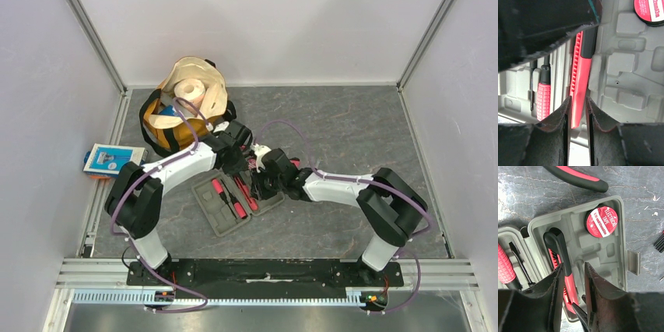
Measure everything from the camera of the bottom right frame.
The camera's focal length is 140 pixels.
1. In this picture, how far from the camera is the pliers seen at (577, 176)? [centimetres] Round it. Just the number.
15
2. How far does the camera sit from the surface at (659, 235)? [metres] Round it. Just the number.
0.24
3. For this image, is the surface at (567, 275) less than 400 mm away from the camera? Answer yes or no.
yes
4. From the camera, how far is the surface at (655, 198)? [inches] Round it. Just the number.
8
